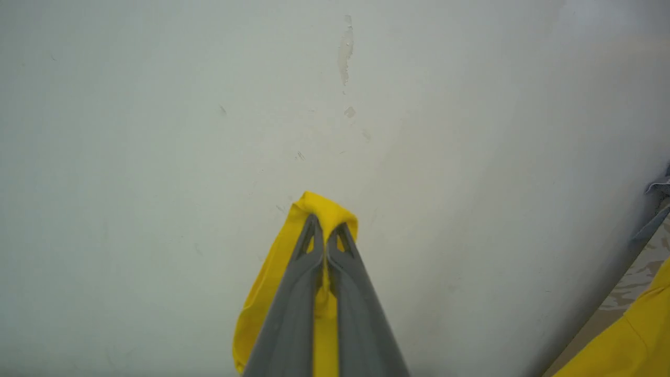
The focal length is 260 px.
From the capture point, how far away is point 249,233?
0.415 meters

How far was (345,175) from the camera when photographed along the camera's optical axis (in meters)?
0.419

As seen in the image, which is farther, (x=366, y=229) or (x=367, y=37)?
(x=366, y=229)

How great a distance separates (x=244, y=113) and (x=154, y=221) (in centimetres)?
20.8

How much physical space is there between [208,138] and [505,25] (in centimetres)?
50.2

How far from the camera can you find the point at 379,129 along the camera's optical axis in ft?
1.341

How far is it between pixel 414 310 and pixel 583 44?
61.8cm

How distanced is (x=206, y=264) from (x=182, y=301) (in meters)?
0.084

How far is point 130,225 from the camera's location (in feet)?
1.224

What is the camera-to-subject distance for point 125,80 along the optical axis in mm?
314

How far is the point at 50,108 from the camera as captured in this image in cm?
30.5

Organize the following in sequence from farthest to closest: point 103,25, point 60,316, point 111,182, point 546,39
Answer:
point 546,39
point 60,316
point 111,182
point 103,25

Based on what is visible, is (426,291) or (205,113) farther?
(426,291)

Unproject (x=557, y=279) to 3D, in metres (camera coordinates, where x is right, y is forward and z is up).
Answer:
(0.564, 0.629, -0.240)

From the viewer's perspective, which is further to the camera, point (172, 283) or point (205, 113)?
point (172, 283)

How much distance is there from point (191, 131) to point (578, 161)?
0.692 m

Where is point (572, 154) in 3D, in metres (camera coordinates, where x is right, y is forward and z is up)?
(0.485, 0.505, 0.061)

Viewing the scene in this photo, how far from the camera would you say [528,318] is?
659mm

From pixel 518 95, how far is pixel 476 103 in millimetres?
92

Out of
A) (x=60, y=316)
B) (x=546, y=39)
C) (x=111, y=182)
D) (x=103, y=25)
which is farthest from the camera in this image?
(x=546, y=39)

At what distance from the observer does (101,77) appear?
1.009 feet

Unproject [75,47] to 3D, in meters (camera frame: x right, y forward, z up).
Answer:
(-0.306, 0.291, 0.164)

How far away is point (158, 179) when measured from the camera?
360mm
